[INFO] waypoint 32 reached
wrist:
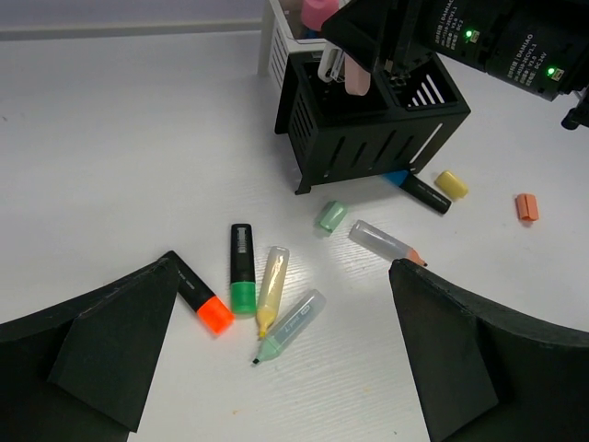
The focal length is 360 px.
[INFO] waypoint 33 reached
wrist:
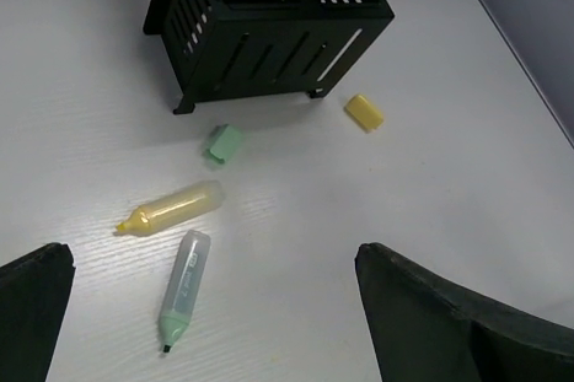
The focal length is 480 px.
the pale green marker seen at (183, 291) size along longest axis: 4.0 in.
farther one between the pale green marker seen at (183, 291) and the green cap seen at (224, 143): The green cap.
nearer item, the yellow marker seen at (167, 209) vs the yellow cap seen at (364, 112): The yellow marker.
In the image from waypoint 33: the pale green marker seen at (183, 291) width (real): 1.0 in.
